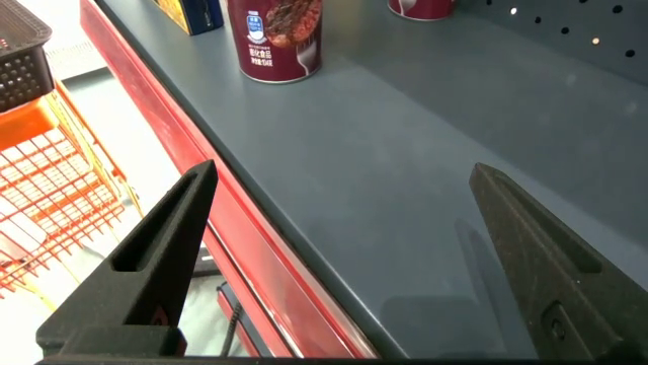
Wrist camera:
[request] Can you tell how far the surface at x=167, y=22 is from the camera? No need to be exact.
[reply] 33 cm
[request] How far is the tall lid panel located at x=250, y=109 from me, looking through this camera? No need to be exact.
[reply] can't see any tall lid panel
